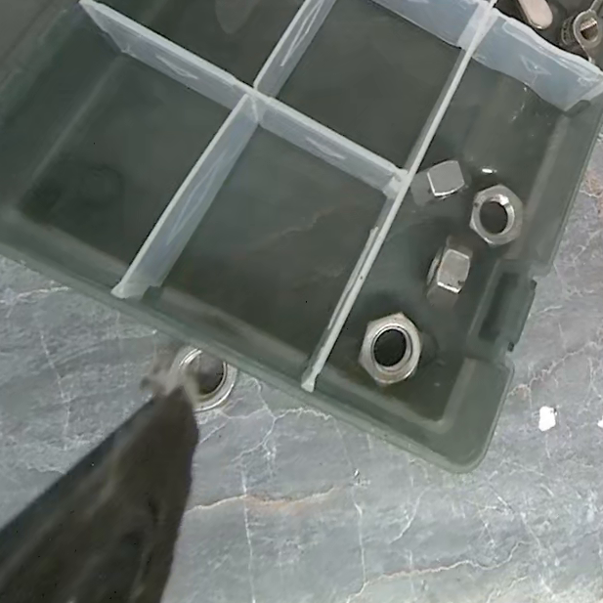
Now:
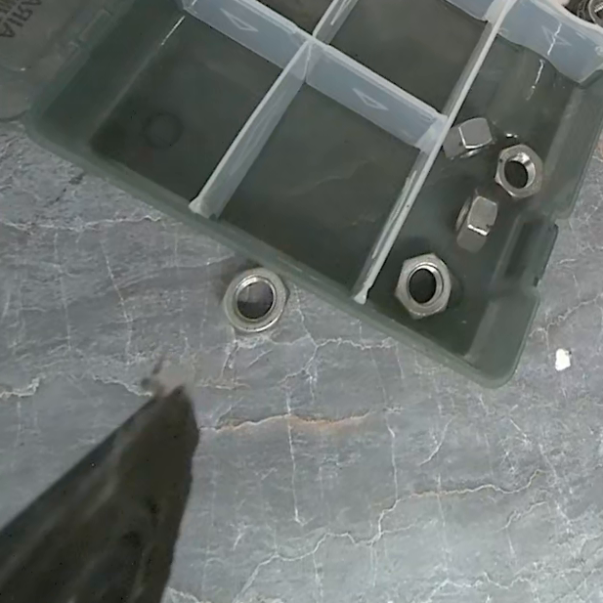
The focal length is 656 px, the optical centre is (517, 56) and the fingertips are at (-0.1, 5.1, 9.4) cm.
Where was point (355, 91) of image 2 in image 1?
[309, 140]
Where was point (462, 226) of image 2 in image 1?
[433, 281]
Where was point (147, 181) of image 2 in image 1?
[81, 248]
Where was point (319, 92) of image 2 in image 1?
[275, 135]
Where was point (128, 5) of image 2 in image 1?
[47, 59]
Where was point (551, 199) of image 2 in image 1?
[531, 247]
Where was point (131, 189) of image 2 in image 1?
[56, 265]
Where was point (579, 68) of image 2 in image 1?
[563, 97]
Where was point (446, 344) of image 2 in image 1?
[417, 409]
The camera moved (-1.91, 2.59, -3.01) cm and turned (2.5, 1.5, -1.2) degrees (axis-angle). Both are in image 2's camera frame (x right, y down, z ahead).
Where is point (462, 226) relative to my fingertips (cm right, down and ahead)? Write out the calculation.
In image 1: (433, 281)
Lens distortion: small
Without the rotation = (433, 281) rotated by (-2.5, -1.5, 1.2) degrees = (409, 312)
Disparity in y = 312 - 226 = 86 px
Pixels from centre = 312 - 56 = 256 px
Depth = (focal length · move down - pixels from centre · move ahead) / disparity = (656 · 2.59 - 256 · (-3.01)) / 86 = (1699.04 - (-770.56)) / 86 = 2469.6 / 86 = 28.7 cm
Right of the camera ≈ -2.4 cm
Down from the camera ≈ 6.9 cm
Offset = (right, down, depth) - fingertips = (-2.4, 6.9, 28.7) - (-0.1, 5.1, 9.4) = (-2.3, 1.8, 19.3) cm
Would the fingertips close on that exact spot? no
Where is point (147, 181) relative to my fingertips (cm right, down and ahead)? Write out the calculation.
In image 1: (81, 248)
Lens distortion: small
Without the rotation = (81, 248) rotated by (-2.5, -1.5, 1.2) degrees = (45, 274)
Disparity in x = 45 - 147 = -102 px
Pixels from centre = 45 - 517 = -472 px
Depth = (focal length · move right - pixels from centre · move ahead) / disparity = (656 · (-1.91) - (-472) · (-3.01)) / (-102) = (-1252.96 - 1420.72) / (-102) = -2673.68 / (-102) = 26.2 cm
Right of the camera ≈ -14.9 cm
Down from the camera ≈ 4.7 cm
Offset = (right, down, depth) - fingertips = (-14.9, 4.7, 26.2) - (-0.1, 5.1, 9.4) = (-14.8, -0.4, 16.8) cm
Would the fingertips close on that exact spot? no
